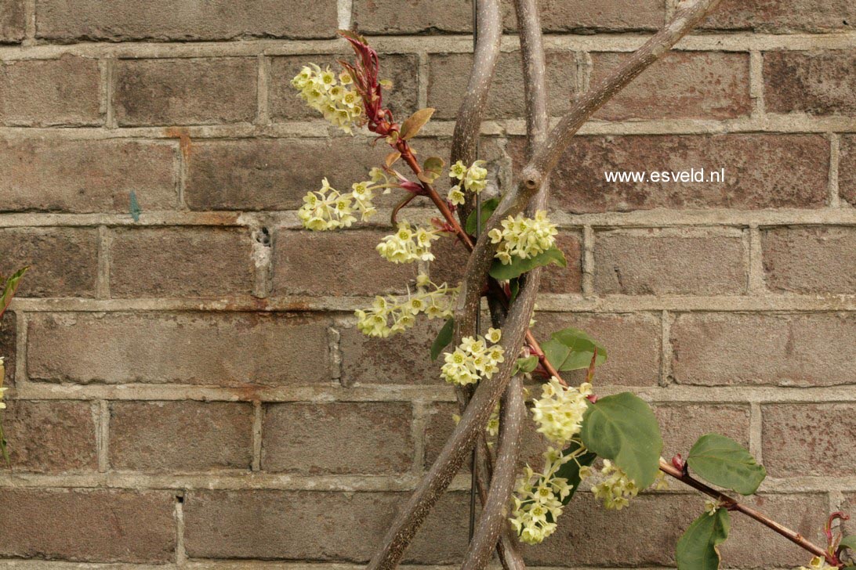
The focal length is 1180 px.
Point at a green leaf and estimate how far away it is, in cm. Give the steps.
Pixel: (625, 435)
Edge pixels: (597, 400), (654, 475)
Size in the image = √((654 − 597)² + (475 − 400)²) = 94 px
Actual size ≈ 5.9 cm
Depth = focal length × actual size ÷ size in the image = 1180 × 5.9 ÷ 94 = 74.1 cm
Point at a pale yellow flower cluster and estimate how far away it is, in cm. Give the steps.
Pixel: (407, 309)
Edge pixels: (357, 327), (457, 290)
Size in the image = √((457 − 357)² + (327 − 290)²) = 107 px
Actual size ≈ 7.0 cm
Depth = focal length × actual size ÷ size in the image = 1180 × 7.0 ÷ 107 = 77.2 cm
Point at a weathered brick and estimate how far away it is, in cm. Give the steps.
Pixel: (732, 152)
Edge pixels: (519, 165), (827, 170)
Size in the image = √((827 − 519)² + (170 − 165)²) = 308 px
Actual size ≈ 22.7 cm
Depth = focal length × actual size ÷ size in the image = 1180 × 22.7 ÷ 308 = 87.0 cm
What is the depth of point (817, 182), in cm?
86.8
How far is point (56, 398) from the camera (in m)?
0.887
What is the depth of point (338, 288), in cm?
88.0
